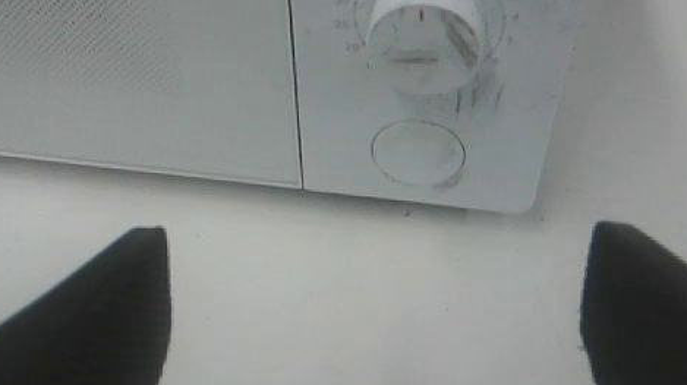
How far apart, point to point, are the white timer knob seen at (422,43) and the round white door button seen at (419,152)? about 6.7 centimetres
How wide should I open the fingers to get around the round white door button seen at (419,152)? about 3.4 centimetres
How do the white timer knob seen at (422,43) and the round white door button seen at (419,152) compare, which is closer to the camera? the white timer knob
